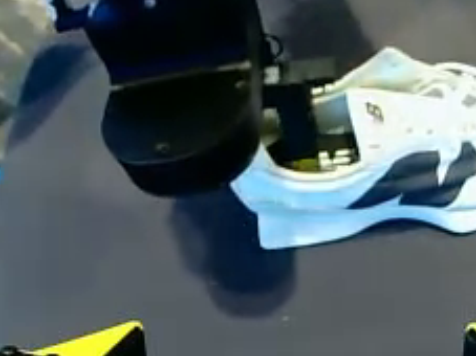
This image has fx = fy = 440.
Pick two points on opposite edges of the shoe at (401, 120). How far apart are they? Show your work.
Physical size ≈ 12.6 cm
Edge pixels: (395, 48), (410, 219)
Size in the image = √((410 - 395)² + (219 - 48)²) = 172 px
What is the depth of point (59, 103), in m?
0.446
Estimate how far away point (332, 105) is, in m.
0.300
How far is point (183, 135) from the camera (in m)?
0.169
